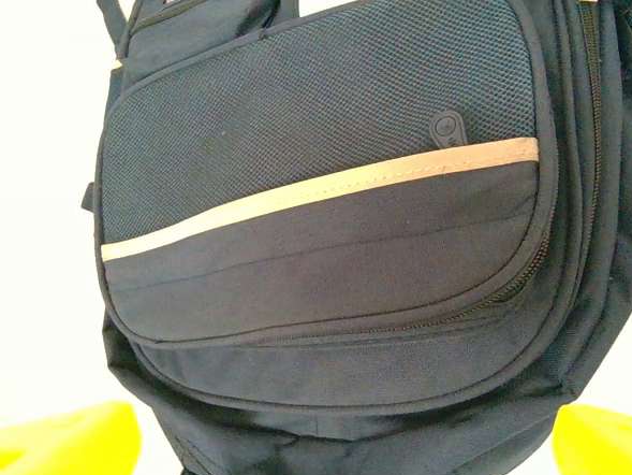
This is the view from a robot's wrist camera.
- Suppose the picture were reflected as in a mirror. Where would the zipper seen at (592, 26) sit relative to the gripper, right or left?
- Left
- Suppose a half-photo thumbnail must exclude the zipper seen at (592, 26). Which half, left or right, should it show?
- Left
